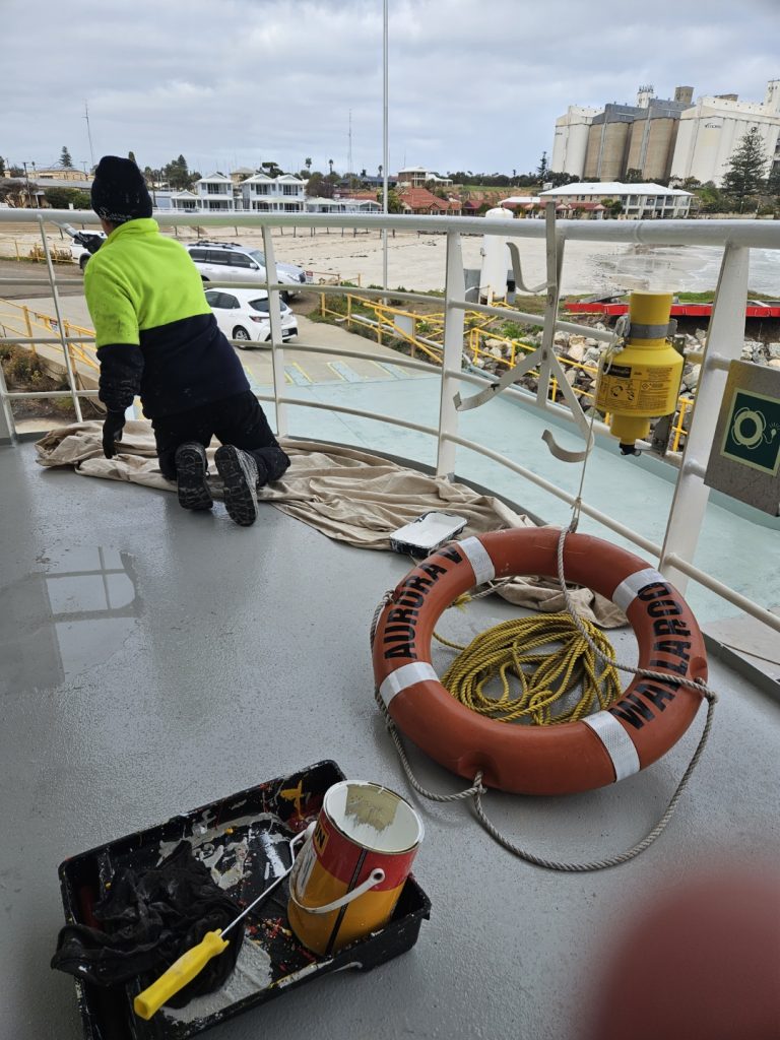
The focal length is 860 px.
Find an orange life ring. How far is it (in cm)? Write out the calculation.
Location: (561, 742)
Edge pixels: (374, 649), (704, 680)
Size in the image = sqrt((704 - 374)**2 + (680 - 649)**2) = 331 px
Actual size ~ 67.2 cm
Depth = focal length * actual size / size in the image = 860 * 67.2 / 331 = 174.6 cm
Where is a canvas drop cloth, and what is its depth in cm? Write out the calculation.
Location: (331, 501)
Edge pixels: (48, 434), (622, 612)
Size in the image = sqrt((622 - 48)**2 + (612 - 434)**2) = 601 px
Actual size ~ 205.9 cm
Depth = focal length * actual size / size in the image = 860 * 205.9 / 601 = 294.6 cm
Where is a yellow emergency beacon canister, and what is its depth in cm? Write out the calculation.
Location: (642, 372)
Edge pixels: (625, 452), (658, 293)
Size in the image = sqrt((658 - 625)**2 + (452 - 293)**2) = 162 px
Actual size ~ 34.8 cm
Depth = focal length * actual size / size in the image = 860 * 34.8 / 162 = 184.7 cm
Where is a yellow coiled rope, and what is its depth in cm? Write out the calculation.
Location: (533, 669)
Edge pixels: (448, 669), (616, 672)
Size in the image = sqrt((616 - 448)**2 + (672 - 669)**2) = 168 px
Actual size ~ 38.5 cm
Depth = focal length * actual size / size in the image = 860 * 38.5 / 168 = 197.1 cm
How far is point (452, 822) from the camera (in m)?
1.62
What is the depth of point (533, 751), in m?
1.62
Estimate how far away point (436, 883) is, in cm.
150.9
